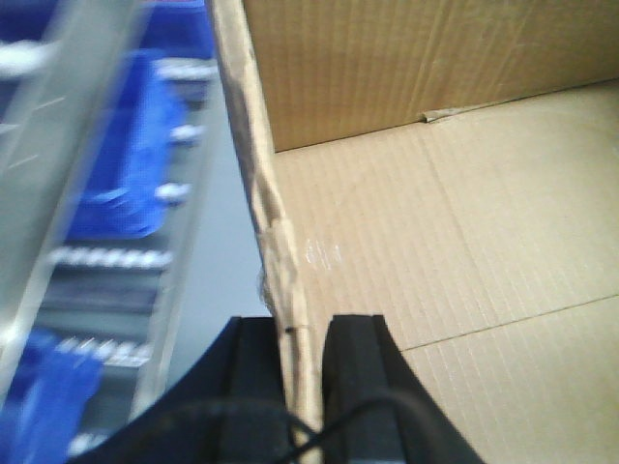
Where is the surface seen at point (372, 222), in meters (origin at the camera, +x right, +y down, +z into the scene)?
(0.047, 0.007, 0.306)

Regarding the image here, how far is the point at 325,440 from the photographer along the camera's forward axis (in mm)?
71

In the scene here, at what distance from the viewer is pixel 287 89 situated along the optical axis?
27.2 cm

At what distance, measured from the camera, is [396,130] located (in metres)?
0.336

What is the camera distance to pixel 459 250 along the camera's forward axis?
30.0cm

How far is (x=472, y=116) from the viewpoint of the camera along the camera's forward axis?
1.117ft

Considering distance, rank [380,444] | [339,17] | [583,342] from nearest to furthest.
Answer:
[380,444] < [339,17] < [583,342]

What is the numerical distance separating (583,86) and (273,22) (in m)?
0.250

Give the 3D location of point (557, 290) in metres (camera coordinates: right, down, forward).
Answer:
(0.156, 0.047, 0.292)

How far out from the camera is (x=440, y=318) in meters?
0.282

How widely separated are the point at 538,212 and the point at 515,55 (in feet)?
0.329

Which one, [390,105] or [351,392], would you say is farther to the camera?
[390,105]

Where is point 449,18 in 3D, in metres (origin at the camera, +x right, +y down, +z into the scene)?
(0.078, -0.101, 0.251)

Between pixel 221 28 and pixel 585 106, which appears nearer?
pixel 221 28

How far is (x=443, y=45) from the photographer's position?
269 millimetres

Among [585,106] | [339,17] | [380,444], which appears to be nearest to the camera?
[380,444]

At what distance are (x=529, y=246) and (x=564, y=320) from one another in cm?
4.8

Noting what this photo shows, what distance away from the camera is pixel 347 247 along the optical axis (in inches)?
11.73

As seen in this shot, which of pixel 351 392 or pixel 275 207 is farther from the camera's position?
pixel 275 207

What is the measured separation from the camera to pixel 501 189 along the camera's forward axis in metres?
0.319

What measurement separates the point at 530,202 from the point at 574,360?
9.9 cm

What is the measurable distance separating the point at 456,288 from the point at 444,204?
0.184ft

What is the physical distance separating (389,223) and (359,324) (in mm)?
213
